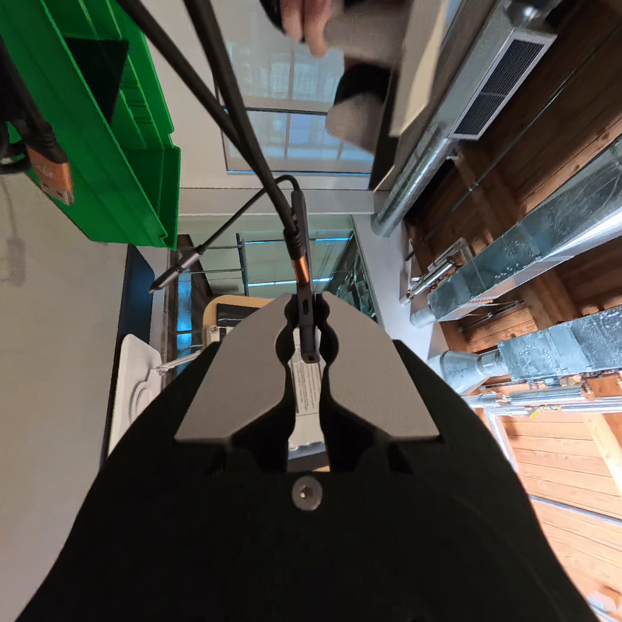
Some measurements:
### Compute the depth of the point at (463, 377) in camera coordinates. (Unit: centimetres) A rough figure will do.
251

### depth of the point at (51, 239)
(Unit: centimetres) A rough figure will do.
28

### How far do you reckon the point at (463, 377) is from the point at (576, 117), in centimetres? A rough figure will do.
226

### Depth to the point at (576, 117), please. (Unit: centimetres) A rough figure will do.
200

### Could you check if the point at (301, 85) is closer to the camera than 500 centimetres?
yes

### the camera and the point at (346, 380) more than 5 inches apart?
no

